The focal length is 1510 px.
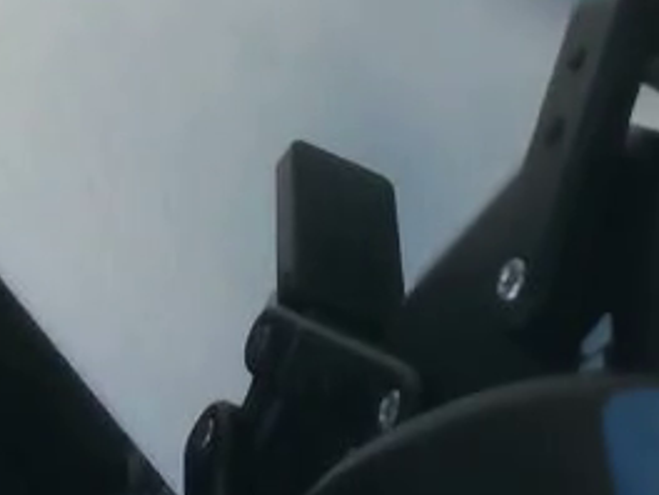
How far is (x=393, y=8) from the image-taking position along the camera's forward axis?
0.325m

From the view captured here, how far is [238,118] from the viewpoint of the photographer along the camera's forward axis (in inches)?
13.87

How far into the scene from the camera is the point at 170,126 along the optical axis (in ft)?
1.173

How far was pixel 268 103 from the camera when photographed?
0.348 meters

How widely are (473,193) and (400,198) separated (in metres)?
0.017

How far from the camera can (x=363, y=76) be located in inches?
13.29

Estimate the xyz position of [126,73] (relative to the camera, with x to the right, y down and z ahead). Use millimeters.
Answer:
(-47, -40, 350)

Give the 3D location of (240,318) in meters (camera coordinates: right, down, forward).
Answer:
(-0.023, 0.019, 0.394)

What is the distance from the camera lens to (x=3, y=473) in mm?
1698

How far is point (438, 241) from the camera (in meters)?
0.363

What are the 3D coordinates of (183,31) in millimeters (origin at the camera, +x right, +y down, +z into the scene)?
(-33, -49, 339)

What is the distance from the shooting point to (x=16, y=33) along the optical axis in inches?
13.74

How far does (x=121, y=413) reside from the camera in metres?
0.428
